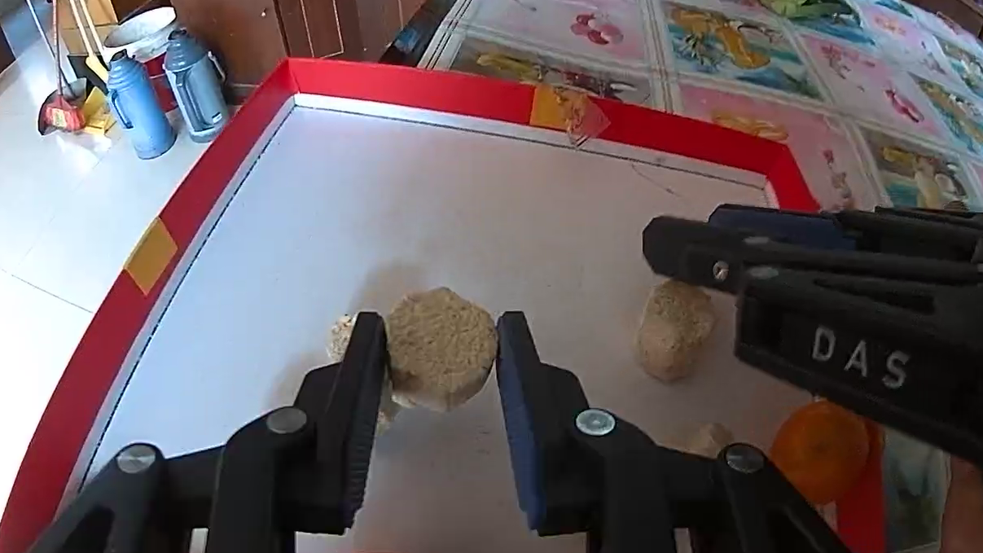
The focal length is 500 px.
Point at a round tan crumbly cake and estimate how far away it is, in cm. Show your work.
Pixel: (443, 345)
Edges: (437, 288), (449, 409)
Apparent span = √((449 - 437)² + (409 - 288)²) = 122 px
True span ≈ 2.9 cm
Distance = focal length × true span / apparent span = 500 × 2.9 / 122 = 11.9 cm
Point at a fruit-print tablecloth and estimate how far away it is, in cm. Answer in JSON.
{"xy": [752, 49], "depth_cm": 32.7}
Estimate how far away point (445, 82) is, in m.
0.23
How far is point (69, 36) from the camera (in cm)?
155.5
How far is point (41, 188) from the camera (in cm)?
139.4
